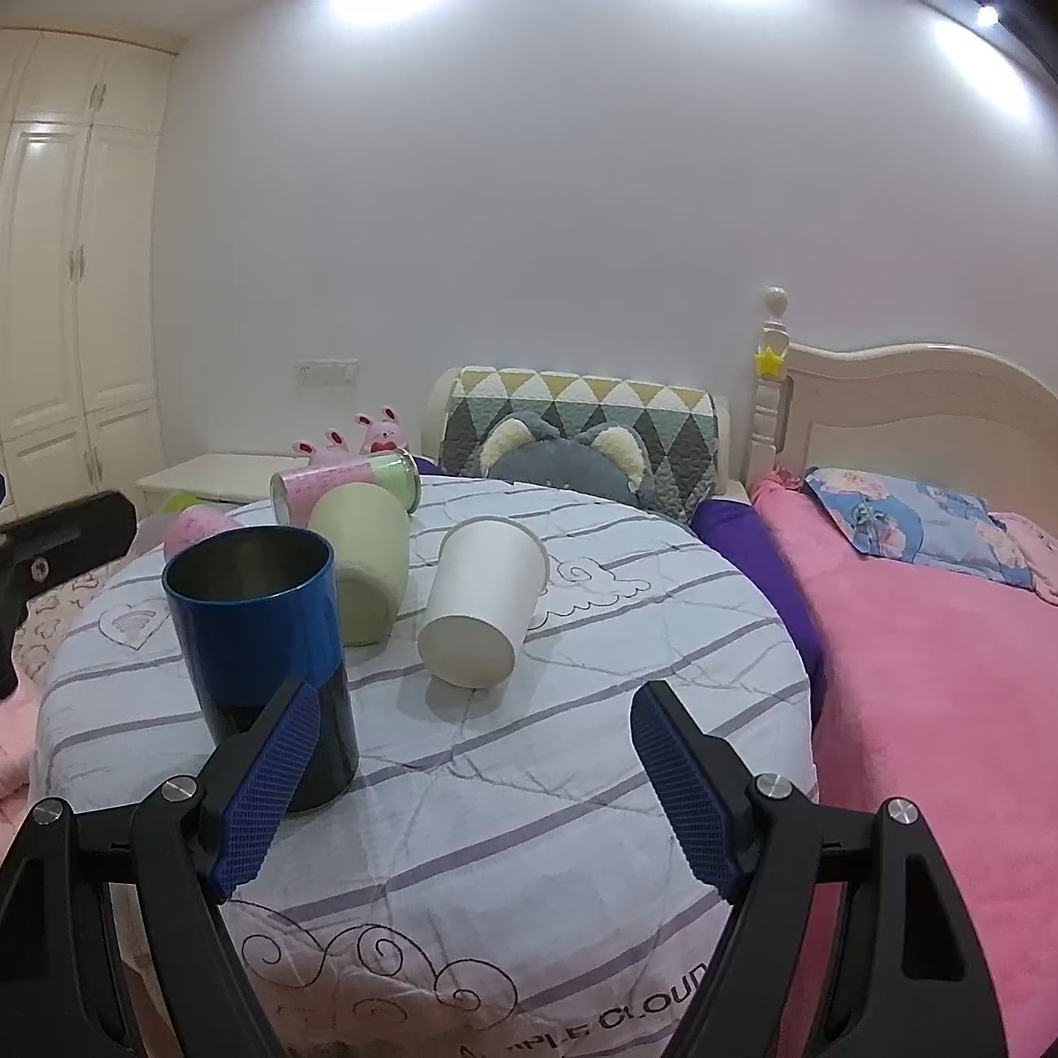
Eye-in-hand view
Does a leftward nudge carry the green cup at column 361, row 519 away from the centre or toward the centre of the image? away from the centre
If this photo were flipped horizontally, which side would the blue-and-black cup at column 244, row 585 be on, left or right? right
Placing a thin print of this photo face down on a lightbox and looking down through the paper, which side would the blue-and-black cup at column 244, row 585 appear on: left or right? right
